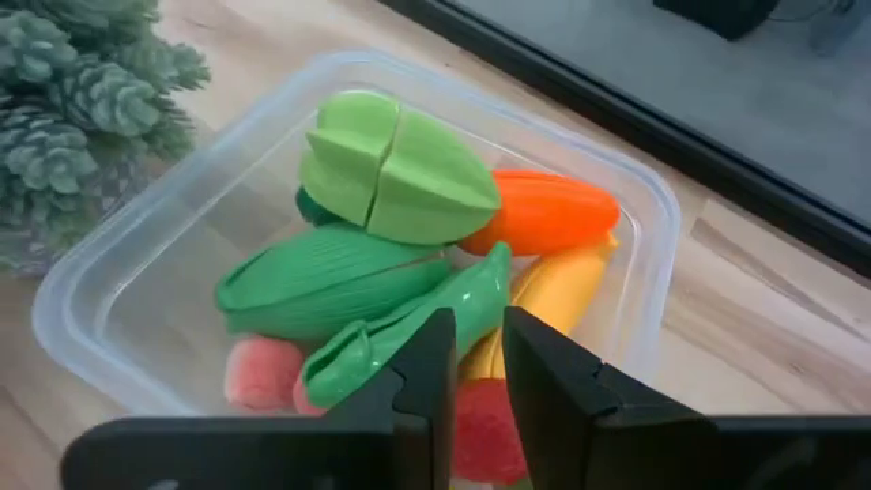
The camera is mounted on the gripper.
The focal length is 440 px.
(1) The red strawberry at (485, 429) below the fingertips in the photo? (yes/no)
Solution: Yes.
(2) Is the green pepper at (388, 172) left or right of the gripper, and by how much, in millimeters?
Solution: For the green pepper at (388, 172): 28mm to the left.
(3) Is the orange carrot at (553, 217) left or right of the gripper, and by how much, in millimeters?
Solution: For the orange carrot at (553, 217): 35mm to the right.
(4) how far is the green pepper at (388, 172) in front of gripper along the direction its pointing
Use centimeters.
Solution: Approximately 5.9cm.
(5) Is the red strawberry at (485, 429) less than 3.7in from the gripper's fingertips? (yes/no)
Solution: yes
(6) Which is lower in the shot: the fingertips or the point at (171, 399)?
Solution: The point at (171, 399) is lower in the shot.
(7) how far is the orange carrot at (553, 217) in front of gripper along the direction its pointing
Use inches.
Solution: 2.9in or so.
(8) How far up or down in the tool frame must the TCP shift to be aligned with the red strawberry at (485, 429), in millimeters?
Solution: The up/down move of the end effector in its own frame that lines it up with the red strawberry at (485, 429) is 46mm down.
